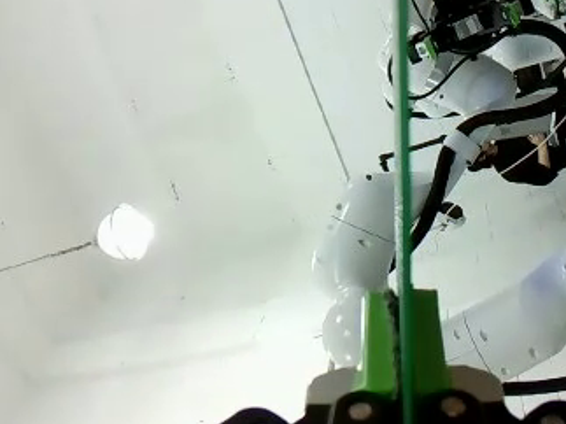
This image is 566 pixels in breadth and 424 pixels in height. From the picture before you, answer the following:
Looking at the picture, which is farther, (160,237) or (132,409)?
(160,237)

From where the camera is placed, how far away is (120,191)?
19.179 feet

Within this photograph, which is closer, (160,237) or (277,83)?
(277,83)

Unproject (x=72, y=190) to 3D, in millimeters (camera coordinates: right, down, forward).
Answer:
(-2050, -181, 5898)

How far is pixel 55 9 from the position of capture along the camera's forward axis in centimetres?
516.5

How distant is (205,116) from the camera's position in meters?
5.425

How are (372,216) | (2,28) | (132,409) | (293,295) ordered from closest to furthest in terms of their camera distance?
(372,216), (132,409), (293,295), (2,28)

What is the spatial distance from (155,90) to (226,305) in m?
1.946

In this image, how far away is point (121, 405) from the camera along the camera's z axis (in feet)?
14.139

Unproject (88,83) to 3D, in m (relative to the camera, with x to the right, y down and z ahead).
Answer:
(-1.776, -1.115, 5.420)

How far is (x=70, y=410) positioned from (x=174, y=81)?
9.303ft

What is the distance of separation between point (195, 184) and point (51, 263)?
61.24 inches

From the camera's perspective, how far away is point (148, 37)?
16.984 ft

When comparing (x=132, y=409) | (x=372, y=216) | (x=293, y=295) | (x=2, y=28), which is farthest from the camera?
(x=2, y=28)

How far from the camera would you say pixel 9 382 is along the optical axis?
475.5cm

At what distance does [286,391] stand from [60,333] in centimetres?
263.4

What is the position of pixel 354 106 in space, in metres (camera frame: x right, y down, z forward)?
(0.596, -0.888, 5.200)

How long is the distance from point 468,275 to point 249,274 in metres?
2.026

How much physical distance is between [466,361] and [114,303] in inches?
212.81

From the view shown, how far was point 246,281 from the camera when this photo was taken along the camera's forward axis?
5305mm

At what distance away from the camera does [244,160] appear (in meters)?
5.554

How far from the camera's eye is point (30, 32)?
5.277 m
